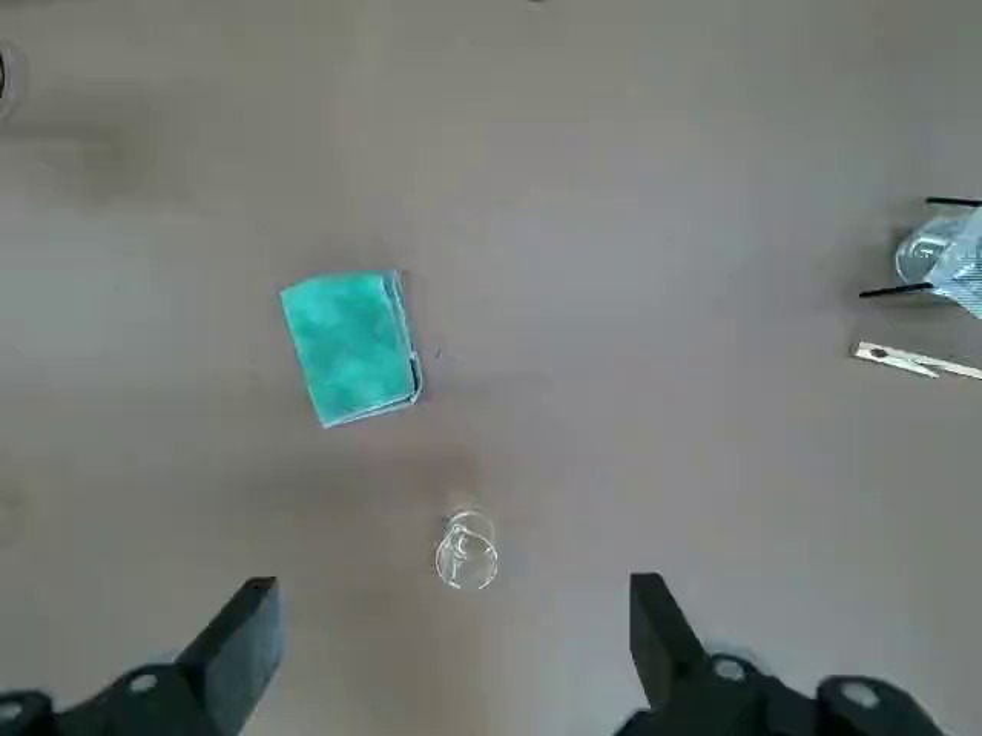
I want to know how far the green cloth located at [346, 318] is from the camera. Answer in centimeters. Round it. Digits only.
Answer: 60
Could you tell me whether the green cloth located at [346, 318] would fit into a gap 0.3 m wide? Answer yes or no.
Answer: Yes.
